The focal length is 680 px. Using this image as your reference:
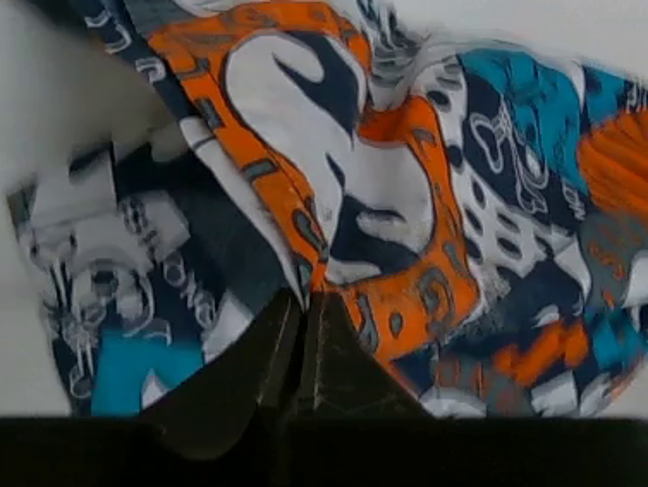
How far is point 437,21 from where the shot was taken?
423mm

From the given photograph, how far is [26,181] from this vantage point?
0.35m

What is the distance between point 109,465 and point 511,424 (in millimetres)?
21

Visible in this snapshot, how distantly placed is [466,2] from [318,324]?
1.191ft

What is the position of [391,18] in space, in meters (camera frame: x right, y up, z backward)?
(0.041, 0.136, -0.404)

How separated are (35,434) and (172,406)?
5.1 cm

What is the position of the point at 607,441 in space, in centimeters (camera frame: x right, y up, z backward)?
(1.4, -1.0, -3.4)

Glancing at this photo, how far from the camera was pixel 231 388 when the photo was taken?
0.299 ft

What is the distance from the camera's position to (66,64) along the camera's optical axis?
0.34 m

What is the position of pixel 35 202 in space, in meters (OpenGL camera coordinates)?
(-0.148, 0.021, -0.346)

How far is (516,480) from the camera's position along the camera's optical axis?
0.107ft

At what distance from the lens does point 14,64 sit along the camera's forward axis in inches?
13.12

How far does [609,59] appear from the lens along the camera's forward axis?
1.596 ft

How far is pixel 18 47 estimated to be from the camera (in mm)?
332

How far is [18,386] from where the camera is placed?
1.221ft
